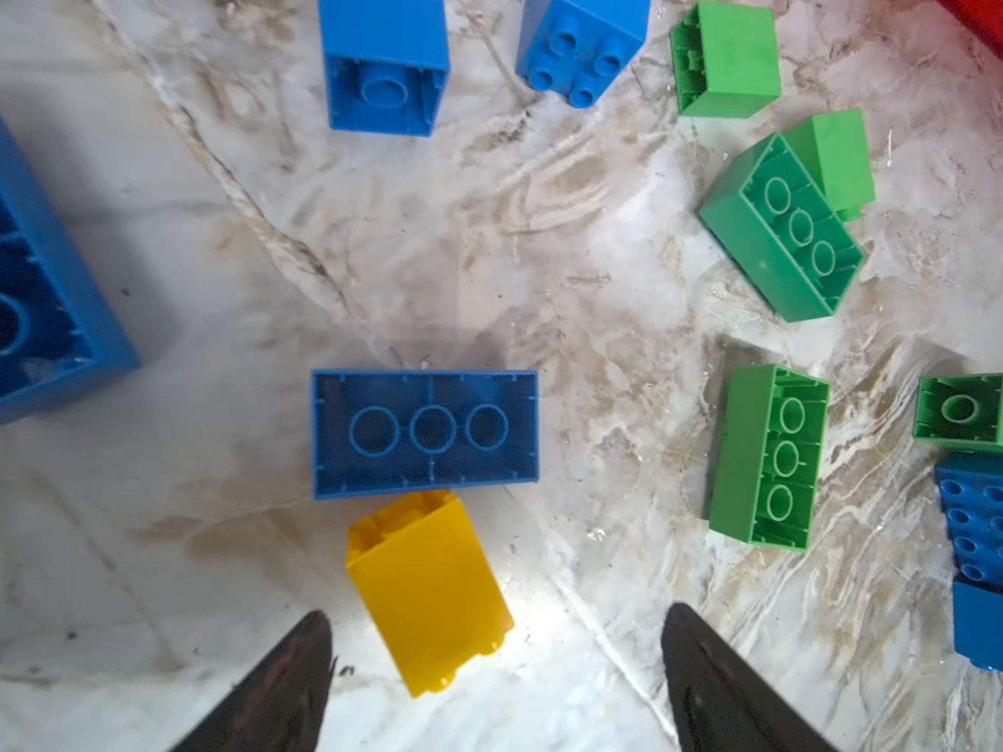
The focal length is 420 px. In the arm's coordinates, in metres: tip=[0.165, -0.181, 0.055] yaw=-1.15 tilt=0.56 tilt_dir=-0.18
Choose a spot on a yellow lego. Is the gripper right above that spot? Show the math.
Yellow lego: pixel (429, 593)
Where the gripper would land: (466, 599)
Gap right in the picture ≈ -0.010 m
Gap up in the picture ≈ 0.003 m
Picture right, in the arm's axes = (cos(yaw), sin(yaw)) = (cos(-1.15), sin(-1.15)) = (0.408, -0.913)
Picture up, in the arm's axes = (-sin(yaw), cos(yaw)) = (0.913, 0.408)
Move = gap right · picture right + gap up · picture up = -0.010 · (0.408, -0.913) + 0.003 · (0.913, 0.408) = (-0.001, 0.010) m
New position = tip + move = (0.165, -0.181) + (-0.001, 0.010) = (0.164, -0.171) m
Distance to move = √((-0.001)² + 0.010²) = 0.010 m
Lined up (within 0.02 m)? 0.010 < 0.02, so yes
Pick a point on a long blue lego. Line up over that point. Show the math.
Long blue lego: pixel (426, 433)
Where the gripper would land: (466, 599)
Gap right in the picture ≈ -0.008 m
Gap up in the picture ≈ 0.041 m
Picture right, in the arm's axes = (cos(yaw), sin(yaw)) = (cos(-1.15), sin(-1.15)) = (0.408, -0.913)
Picture up, in the arm's axes = (-sin(yaw), cos(yaw)) = (0.913, 0.408)
Move = gap right · picture right + gap up · picture up = -0.008 · (0.408, -0.913) + 0.041 · (0.913, 0.408) = (0.034, 0.024) m
New position = tip + move = (0.165, -0.181) + (0.034, 0.024) = (0.199, -0.157) m
Distance to move = √(0.034² + 0.024²) = 0.042 m
Lined up to begin with (within 0.02 m)? 0.042 ≥ 0.02, so no
